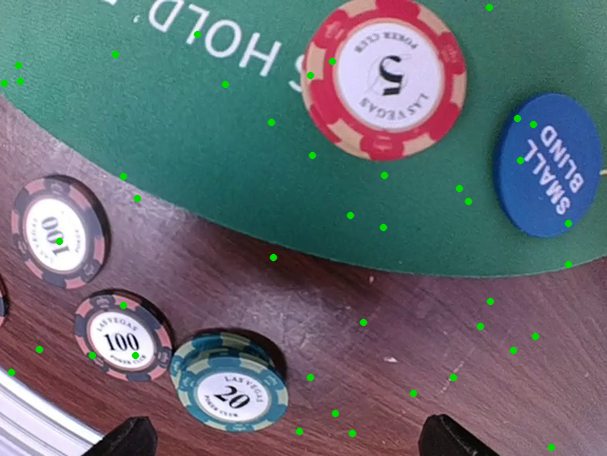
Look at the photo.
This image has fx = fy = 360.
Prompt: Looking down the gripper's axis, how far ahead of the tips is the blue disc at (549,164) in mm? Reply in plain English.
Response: 31mm forward.

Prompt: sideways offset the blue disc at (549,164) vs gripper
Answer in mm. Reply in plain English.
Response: From here, 83mm right.

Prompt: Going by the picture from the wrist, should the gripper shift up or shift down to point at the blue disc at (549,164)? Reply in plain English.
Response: It has to go up to point at the blue disc at (549,164).

